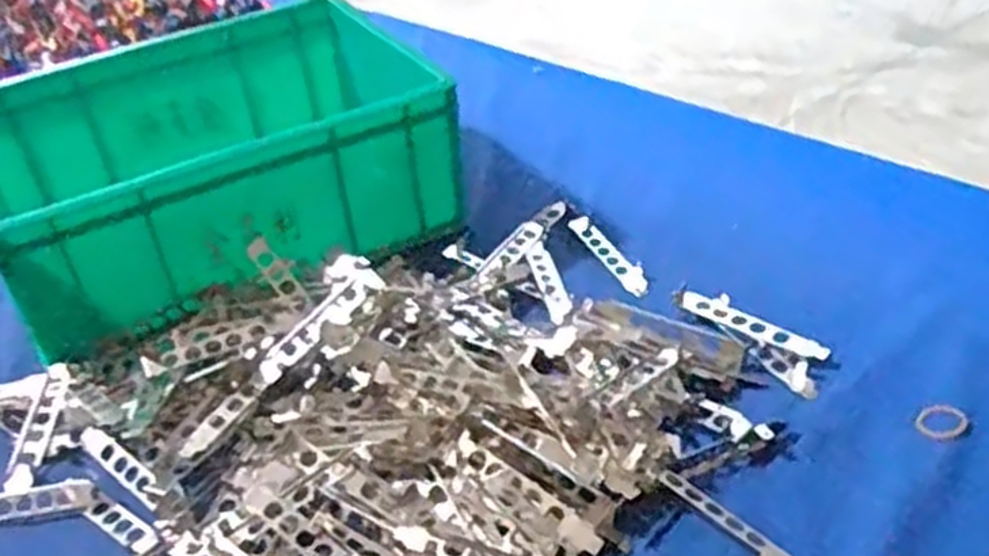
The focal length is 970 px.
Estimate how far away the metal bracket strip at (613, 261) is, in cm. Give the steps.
Edges: (573, 216), (646, 294)
Real span ≈ 9.3 cm
Span in pixels = √((646 - 573)² + (294 - 216)²) = 107 px
Depth = focal length × real span / span in pixels = 970 × 9.3 / 107 = 84.3 cm
